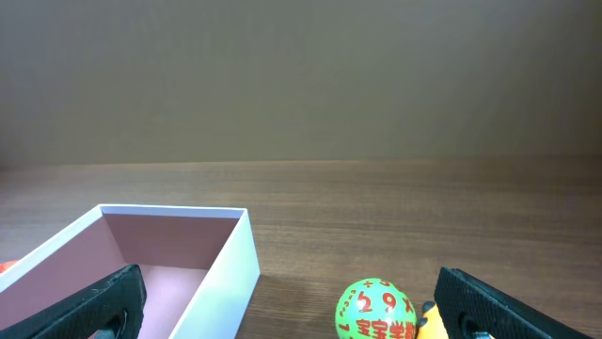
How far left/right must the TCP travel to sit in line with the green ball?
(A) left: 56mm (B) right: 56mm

(B)

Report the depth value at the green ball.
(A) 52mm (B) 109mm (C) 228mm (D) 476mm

(C)

